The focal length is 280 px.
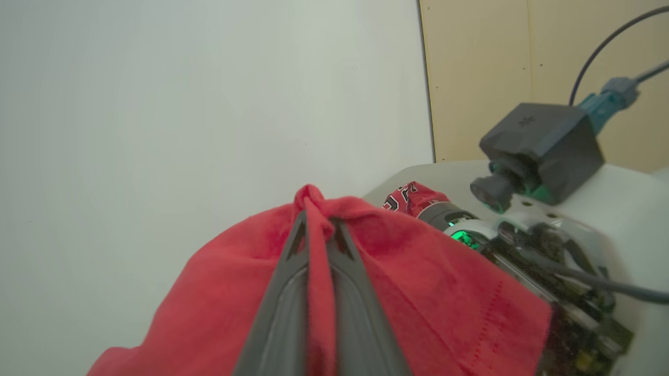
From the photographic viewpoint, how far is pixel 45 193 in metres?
0.368

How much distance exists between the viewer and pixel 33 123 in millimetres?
354

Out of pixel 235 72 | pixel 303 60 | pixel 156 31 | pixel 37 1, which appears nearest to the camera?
pixel 37 1

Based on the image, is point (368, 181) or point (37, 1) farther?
point (368, 181)

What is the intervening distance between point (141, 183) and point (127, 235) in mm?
91

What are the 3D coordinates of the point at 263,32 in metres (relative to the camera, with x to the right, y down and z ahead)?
(-0.171, -0.376, 0.655)

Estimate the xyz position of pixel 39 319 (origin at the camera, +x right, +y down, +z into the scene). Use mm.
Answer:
(-417, 187, 363)

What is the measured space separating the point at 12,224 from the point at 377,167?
3.168ft

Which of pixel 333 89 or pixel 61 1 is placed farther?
pixel 333 89

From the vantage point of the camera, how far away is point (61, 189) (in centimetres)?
38.3

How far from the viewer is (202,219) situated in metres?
0.562

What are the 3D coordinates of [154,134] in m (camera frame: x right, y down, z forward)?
(-0.324, -0.097, 0.485)

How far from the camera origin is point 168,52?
0.499m

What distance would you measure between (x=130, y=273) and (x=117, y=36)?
1.313 ft

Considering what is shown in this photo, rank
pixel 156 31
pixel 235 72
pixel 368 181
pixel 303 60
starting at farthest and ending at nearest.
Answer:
pixel 368 181 → pixel 303 60 → pixel 235 72 → pixel 156 31

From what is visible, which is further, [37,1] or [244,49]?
[244,49]

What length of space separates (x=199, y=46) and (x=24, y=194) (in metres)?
0.386

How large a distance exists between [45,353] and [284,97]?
66.1 cm

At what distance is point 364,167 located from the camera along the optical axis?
1.026 meters

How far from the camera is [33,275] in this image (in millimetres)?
359

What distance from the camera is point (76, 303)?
0.399 meters

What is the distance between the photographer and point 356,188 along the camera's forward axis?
97.7cm

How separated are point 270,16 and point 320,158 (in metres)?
0.397
